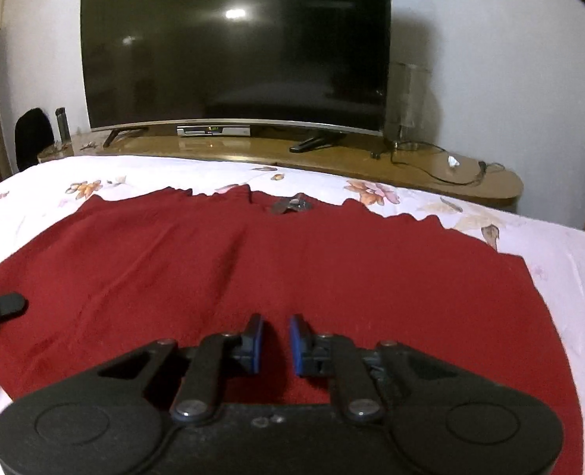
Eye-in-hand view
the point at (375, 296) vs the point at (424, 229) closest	The point at (375, 296).
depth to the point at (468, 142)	857 millimeters.
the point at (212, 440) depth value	44 millimeters.
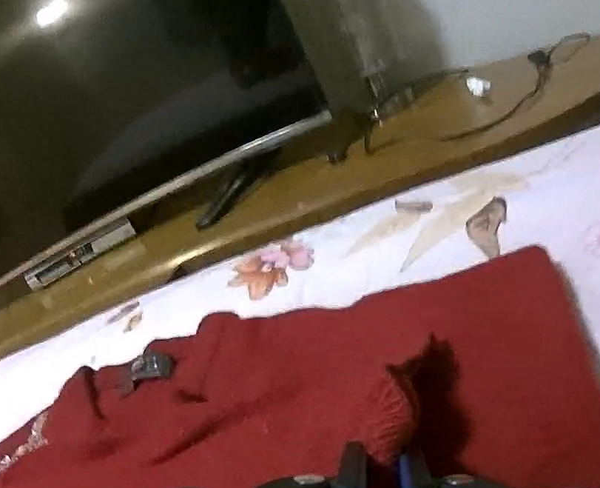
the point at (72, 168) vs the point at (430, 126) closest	The point at (430, 126).
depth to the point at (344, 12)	827 millimeters.
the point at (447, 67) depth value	977 millimeters.
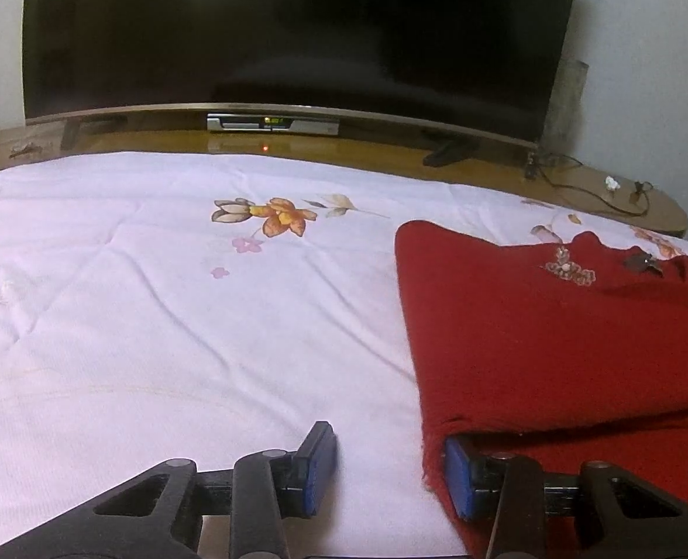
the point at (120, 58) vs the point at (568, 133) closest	The point at (120, 58).
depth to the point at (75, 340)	174 millimeters.
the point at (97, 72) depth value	778 millimeters.
